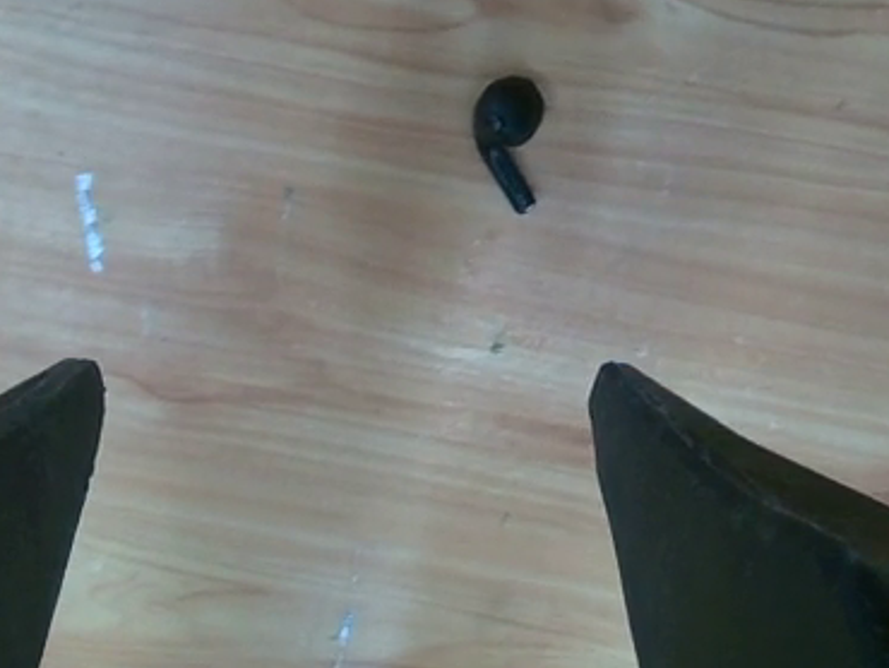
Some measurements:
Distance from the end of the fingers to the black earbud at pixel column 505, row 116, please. approximately 3.5 inches
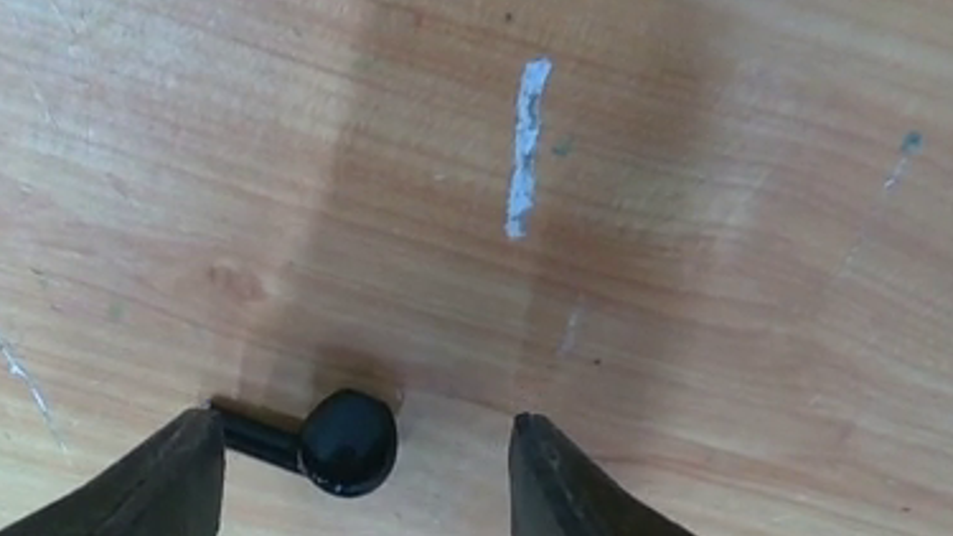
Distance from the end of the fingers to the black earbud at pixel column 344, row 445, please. approximately 0.4 inches
